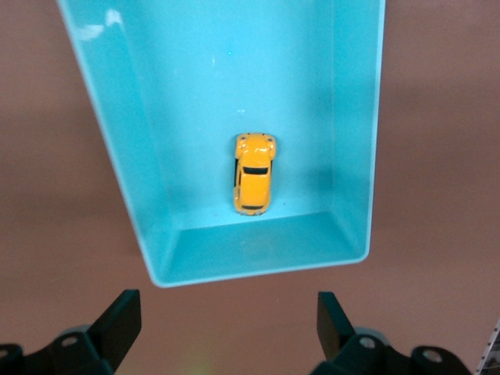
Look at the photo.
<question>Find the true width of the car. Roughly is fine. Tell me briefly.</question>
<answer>4 cm</answer>
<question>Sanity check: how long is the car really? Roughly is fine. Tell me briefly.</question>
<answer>About 10 cm.</answer>
